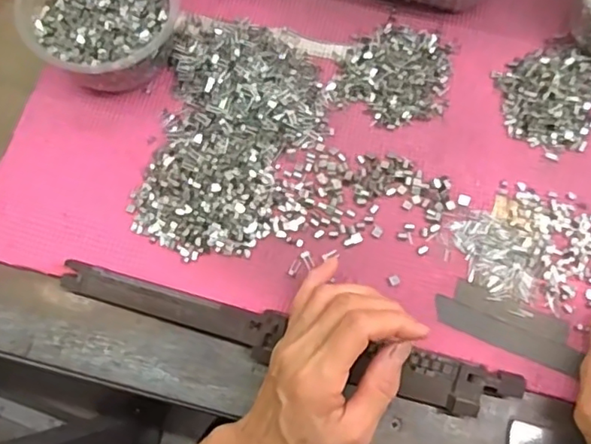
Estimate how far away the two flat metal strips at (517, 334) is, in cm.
39.9
